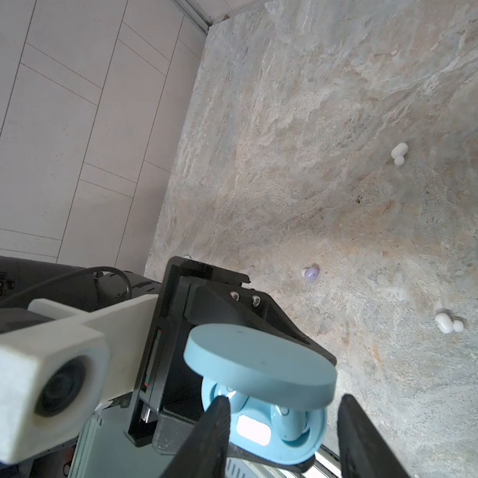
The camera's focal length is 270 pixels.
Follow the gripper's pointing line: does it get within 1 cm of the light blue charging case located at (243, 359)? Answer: no
